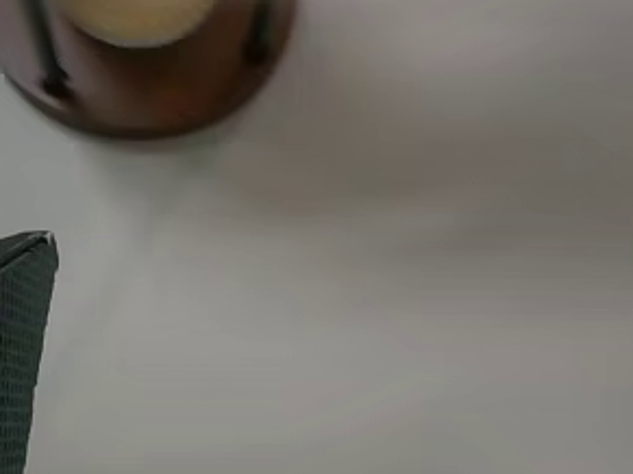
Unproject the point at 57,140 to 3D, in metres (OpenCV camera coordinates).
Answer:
(-0.080, -0.030, 0.263)

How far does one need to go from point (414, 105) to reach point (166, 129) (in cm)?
8.3

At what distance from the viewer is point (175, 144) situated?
270 mm

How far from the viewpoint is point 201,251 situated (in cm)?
26.3

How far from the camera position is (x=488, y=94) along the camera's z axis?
0.961 feet

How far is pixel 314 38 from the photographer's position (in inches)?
11.28

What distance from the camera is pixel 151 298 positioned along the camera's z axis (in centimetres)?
25.7

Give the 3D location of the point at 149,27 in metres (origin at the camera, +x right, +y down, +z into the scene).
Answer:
(-0.051, -0.064, 0.256)

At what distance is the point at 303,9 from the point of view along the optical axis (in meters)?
0.29

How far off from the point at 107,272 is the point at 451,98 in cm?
12.7

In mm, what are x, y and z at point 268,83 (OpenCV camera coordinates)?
(-16, -50, 280)

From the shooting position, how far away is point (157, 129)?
267 mm

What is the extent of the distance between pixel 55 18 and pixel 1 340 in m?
0.21

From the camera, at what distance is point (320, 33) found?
287mm

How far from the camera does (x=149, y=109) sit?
10.53 inches
